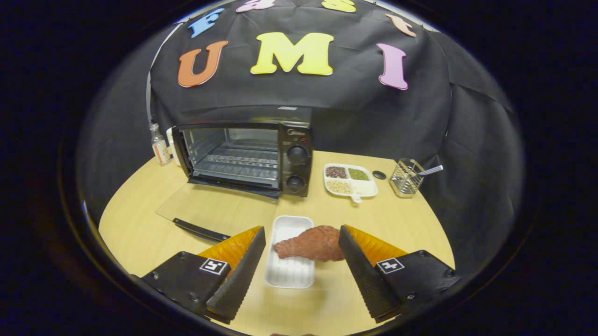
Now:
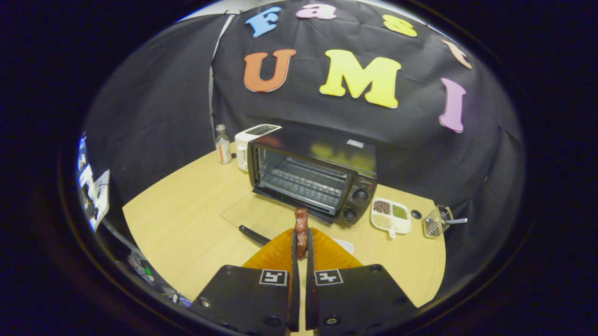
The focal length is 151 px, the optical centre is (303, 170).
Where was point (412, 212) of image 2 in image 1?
[373, 173]
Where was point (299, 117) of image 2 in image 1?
[231, 102]
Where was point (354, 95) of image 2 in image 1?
[286, 69]
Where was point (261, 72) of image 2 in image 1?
[194, 67]
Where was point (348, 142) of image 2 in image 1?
[280, 108]
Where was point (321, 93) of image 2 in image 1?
[252, 73]
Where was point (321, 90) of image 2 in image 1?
[252, 71]
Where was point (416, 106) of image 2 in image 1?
[352, 69]
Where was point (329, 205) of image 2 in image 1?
[269, 178]
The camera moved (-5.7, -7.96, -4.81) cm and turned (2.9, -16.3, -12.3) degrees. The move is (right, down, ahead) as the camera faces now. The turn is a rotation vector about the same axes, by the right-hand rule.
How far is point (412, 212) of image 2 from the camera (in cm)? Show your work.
In image 1: (373, 173)
Lens distortion: too large to triangulate
Estimated depth ≈ 42.8 cm
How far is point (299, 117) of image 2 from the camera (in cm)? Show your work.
In image 1: (231, 102)
Lens distortion: too large to triangulate
Estimated depth ≈ 67.7 cm
